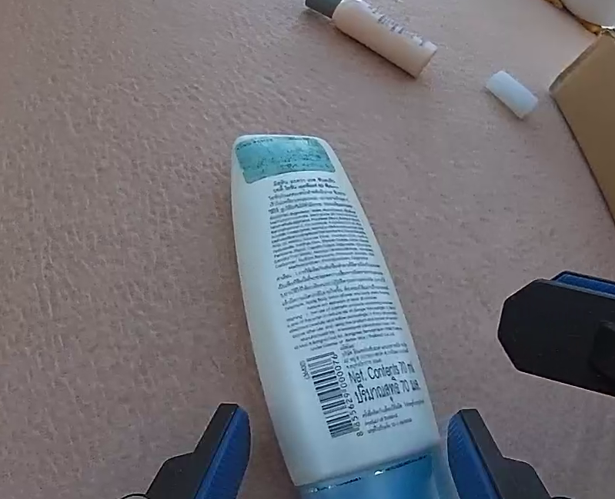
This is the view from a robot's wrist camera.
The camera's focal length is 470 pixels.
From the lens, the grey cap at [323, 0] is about 22.1 cm away.
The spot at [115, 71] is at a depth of 17.7 cm.
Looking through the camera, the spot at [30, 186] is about 14.4 cm away.
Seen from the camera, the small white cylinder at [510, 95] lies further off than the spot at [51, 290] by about 11.4 cm.
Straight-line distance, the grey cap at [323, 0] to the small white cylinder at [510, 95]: 11.8 cm.
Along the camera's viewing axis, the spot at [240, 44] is 20.5 cm out.
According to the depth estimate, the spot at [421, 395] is 12.4 cm from the camera.
